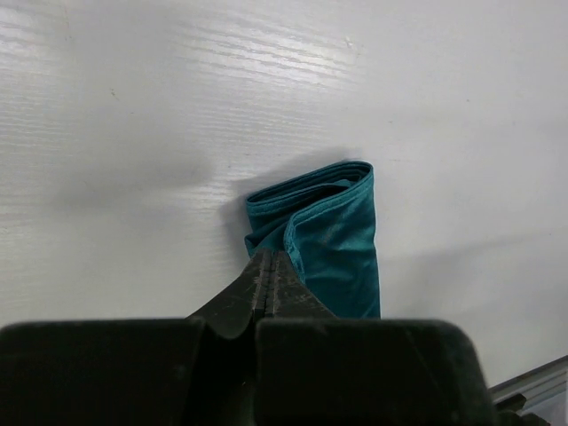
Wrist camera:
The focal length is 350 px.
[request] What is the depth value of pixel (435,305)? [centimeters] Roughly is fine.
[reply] 33 cm.
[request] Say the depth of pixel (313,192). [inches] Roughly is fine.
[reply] Somewhere near 8 in.
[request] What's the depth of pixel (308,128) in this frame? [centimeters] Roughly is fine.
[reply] It's about 19 cm away.
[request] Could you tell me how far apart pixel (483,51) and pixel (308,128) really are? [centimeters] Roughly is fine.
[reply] ~14 cm
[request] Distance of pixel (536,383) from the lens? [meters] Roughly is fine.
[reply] The camera is 0.55 m from pixel (536,383).
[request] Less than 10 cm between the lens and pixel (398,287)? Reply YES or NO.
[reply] NO
